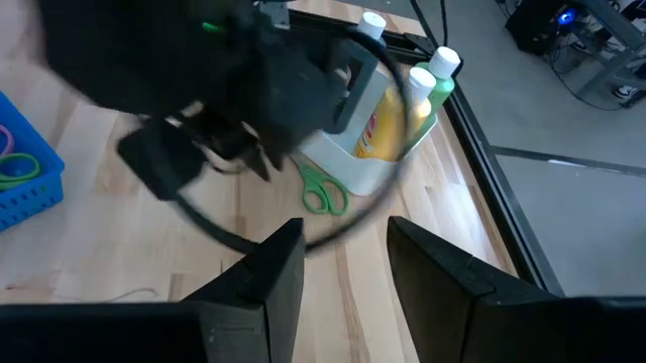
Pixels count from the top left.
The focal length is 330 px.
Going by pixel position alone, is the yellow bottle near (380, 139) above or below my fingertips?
above

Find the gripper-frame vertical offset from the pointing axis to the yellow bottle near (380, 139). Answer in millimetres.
24 millimetres down

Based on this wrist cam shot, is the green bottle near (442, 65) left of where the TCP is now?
no

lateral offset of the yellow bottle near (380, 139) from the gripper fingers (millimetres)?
50 millimetres to the right

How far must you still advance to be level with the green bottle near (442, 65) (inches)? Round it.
11 inches

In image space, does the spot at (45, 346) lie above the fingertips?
no

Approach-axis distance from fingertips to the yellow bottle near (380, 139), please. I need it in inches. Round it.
9 inches

